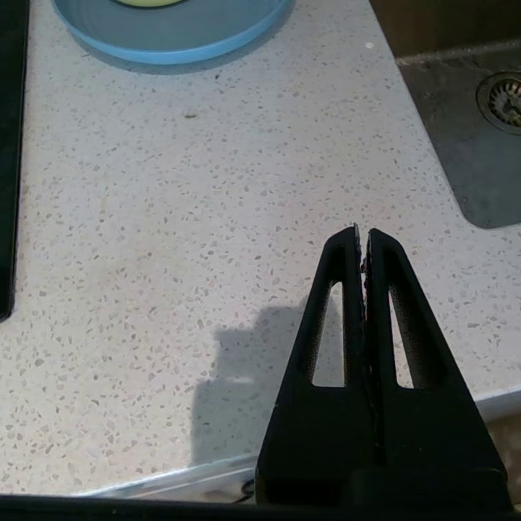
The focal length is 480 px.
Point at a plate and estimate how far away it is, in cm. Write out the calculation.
Pixel: (189, 31)
Opposite edges: (71, 32), (264, 32)
Span in pixels = 264 - 71 = 193 px
Physical span ≈ 14.2 cm
Depth = focal length * physical span / span in pixels = 480 * 14.2 / 193 = 35.3 cm
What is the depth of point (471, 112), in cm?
66.1
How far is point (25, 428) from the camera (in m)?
0.252
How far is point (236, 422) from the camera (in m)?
0.256
